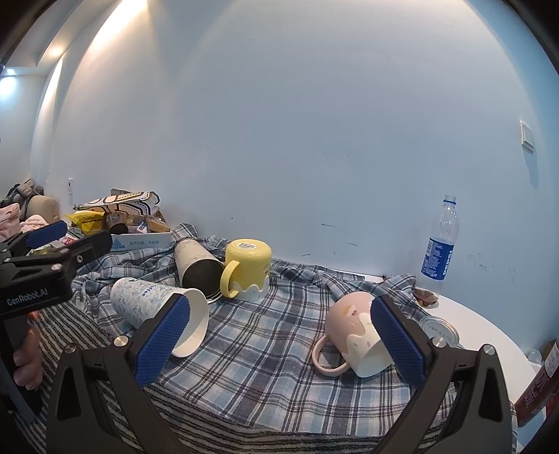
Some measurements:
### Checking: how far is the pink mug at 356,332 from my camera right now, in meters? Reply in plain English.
From the viewpoint of this photo, the pink mug at 356,332 is 0.205m away.

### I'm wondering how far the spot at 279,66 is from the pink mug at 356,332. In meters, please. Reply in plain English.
The actual distance between the pink mug at 356,332 and the spot at 279,66 is close to 0.606m.

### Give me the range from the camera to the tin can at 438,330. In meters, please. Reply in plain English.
Along the camera's viewing axis, the tin can at 438,330 is 0.185m out.

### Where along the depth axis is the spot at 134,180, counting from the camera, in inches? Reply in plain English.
From the viewpoint of this photo, the spot at 134,180 is 24.8in away.

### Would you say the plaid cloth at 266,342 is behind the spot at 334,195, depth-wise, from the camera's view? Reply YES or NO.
NO

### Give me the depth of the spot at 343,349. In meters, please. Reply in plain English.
The spot at 343,349 appears at a camera distance of 0.214m.

